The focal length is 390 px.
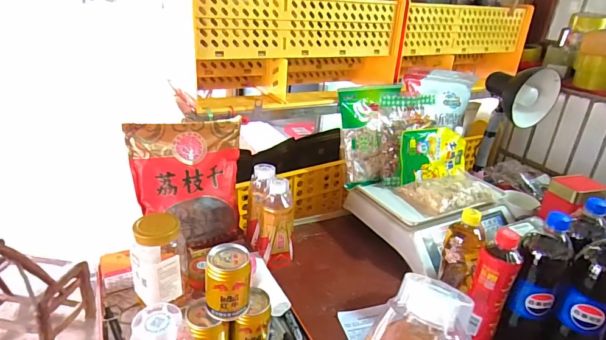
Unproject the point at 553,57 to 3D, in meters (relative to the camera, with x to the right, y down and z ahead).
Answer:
(0.664, -0.299, 1.018)

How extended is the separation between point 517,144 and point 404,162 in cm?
45.8

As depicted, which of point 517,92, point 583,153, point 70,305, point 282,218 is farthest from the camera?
point 70,305

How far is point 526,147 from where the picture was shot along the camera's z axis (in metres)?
1.07

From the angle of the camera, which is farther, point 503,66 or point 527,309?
point 503,66

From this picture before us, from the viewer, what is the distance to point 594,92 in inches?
35.60

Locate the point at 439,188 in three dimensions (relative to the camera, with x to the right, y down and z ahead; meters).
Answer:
(0.281, 0.037, 0.797)

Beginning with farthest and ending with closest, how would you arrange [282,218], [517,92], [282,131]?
[282,131]
[517,92]
[282,218]

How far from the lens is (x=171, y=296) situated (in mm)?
641

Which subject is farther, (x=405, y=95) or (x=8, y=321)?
(x=8, y=321)

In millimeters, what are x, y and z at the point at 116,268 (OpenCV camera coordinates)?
(-332, 175, 698)

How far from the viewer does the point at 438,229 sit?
0.75 meters

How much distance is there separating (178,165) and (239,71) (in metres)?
0.25

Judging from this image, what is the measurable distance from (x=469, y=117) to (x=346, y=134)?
1.614 feet

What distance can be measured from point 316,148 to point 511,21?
0.58 meters

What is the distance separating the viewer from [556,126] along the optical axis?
99.2cm

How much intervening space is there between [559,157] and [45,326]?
1.71 meters

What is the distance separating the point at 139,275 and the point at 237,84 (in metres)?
0.47

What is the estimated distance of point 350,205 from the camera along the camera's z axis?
3.009 feet

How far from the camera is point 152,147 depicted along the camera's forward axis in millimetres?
676

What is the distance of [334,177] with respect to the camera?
96.5 centimetres

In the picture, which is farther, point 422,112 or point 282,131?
point 282,131

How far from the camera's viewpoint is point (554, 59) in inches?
40.07
